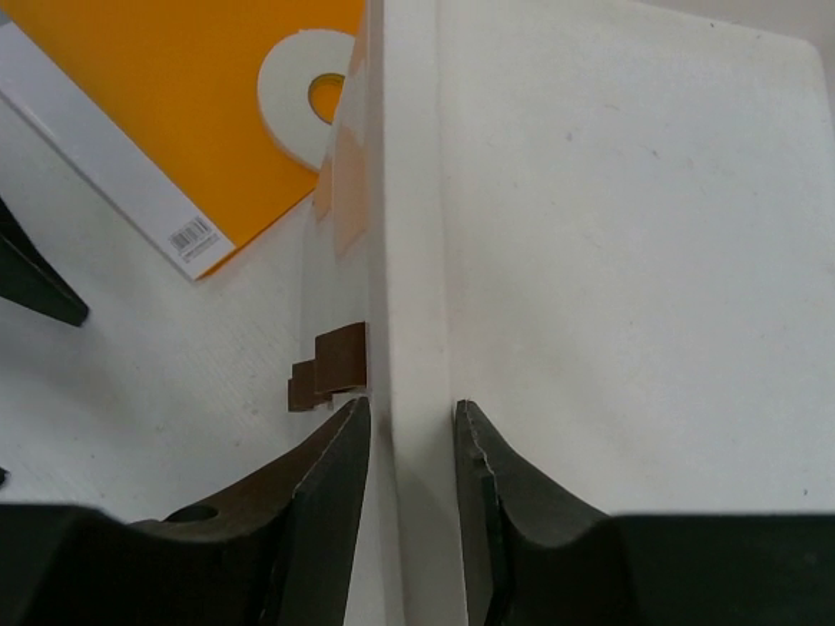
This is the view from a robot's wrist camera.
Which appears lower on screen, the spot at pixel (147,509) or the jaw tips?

the spot at pixel (147,509)

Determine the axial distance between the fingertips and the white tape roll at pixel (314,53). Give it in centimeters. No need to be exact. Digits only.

33

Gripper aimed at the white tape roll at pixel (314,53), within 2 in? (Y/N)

N

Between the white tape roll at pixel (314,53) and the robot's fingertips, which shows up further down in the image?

the robot's fingertips

